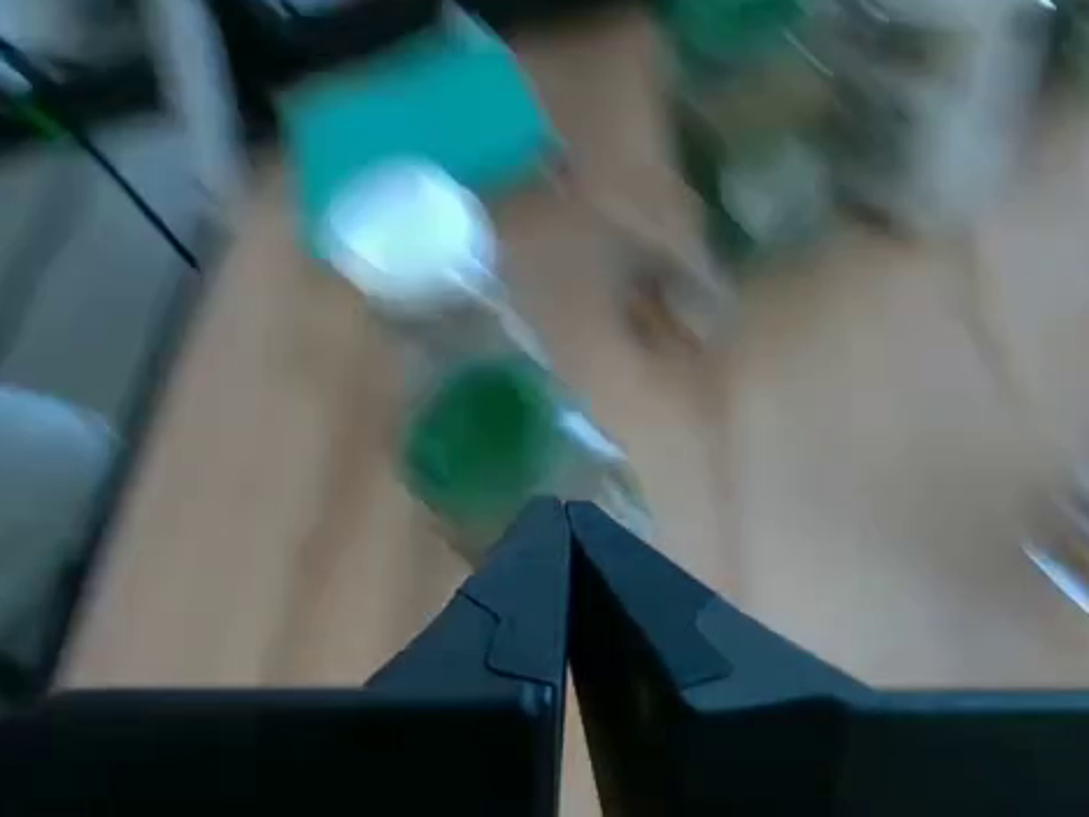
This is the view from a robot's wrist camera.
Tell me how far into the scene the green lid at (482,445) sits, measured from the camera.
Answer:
The camera is 17.2 centimeters from the green lid at (482,445).
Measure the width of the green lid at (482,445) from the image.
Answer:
roughly 3.7 centimeters
